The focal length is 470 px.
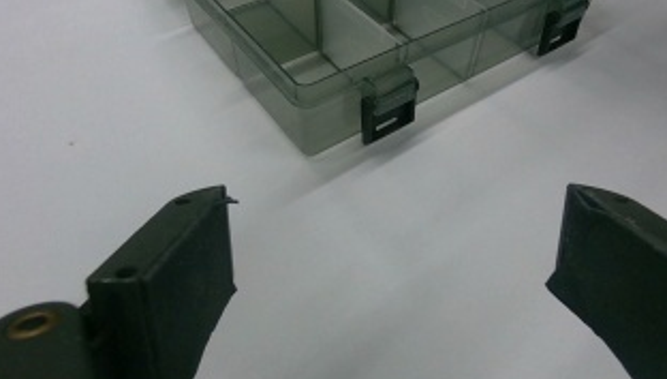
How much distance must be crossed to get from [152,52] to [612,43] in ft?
0.861

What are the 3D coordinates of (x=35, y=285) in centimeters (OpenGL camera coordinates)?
(-10.7, -3.4, -17.2)

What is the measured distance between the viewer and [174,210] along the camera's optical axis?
3.25 inches

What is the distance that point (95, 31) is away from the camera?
267mm

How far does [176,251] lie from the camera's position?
0.234 feet

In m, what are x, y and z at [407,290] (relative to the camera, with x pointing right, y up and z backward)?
(0.027, -0.037, -0.169)

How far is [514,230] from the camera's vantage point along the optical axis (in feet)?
0.605

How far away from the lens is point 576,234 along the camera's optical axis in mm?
89

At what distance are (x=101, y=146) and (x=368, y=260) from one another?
13.1 centimetres

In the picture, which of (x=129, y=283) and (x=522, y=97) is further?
(x=522, y=97)

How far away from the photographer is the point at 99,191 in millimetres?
198

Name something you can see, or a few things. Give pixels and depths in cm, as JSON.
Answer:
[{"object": "box", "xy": [323, 120], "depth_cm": 19.0}]

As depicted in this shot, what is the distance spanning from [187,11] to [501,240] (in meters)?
0.222

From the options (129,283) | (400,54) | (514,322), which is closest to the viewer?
(129,283)

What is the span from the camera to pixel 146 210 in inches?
7.56

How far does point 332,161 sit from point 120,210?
0.089 meters

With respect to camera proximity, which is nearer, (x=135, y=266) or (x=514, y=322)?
(x=135, y=266)

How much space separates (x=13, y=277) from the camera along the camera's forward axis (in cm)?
17.5
